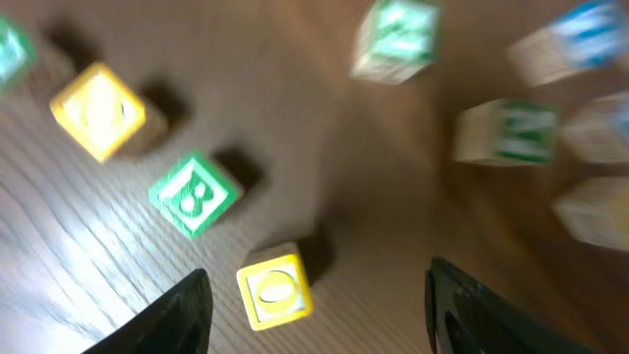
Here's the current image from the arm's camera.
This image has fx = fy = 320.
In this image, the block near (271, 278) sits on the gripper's left.
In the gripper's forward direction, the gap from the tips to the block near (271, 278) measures 4.1 centimeters.
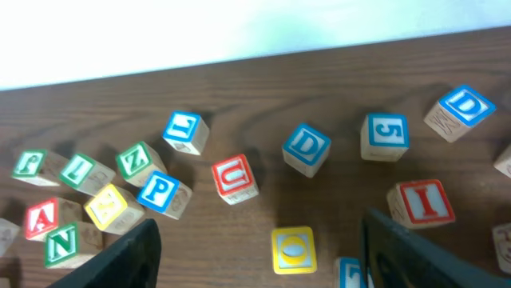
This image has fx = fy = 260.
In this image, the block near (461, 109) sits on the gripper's right.
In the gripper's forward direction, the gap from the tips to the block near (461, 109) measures 12.8 centimeters.
